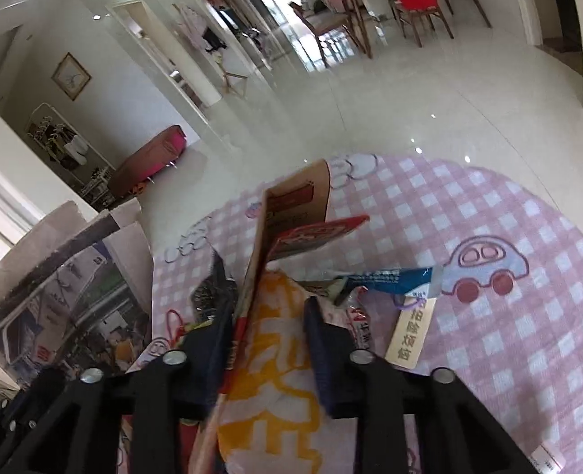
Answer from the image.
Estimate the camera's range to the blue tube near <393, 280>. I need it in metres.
0.158m
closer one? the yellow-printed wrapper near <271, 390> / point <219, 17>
the yellow-printed wrapper near <271, 390>
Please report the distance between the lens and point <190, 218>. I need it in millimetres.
1782mm
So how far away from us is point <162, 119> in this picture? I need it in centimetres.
250.9cm
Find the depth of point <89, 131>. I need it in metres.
2.419m
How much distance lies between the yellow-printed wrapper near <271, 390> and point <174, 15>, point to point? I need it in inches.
167.9in
